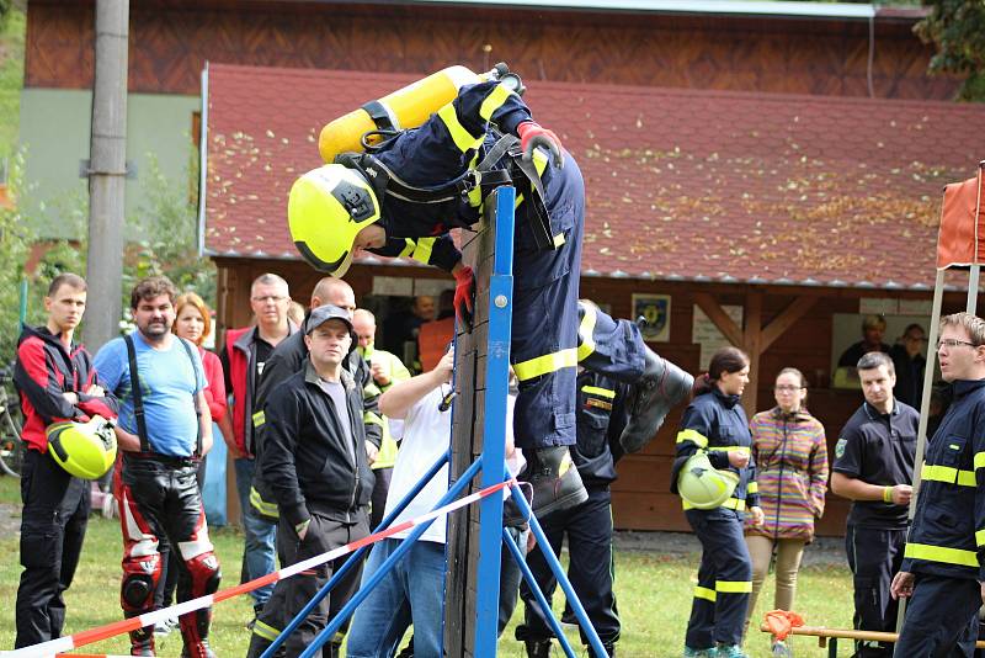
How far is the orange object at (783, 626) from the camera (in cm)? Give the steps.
Edges: (762, 623), (804, 623)
Real size ≈ 20.7 cm
Size in the image = 804 − 762 = 42 px
Focal length ≈ 2590 px
Depth = focal length × real size ÷ size in the image = 2590 × 20.7 ÷ 42 = 1276.5 cm
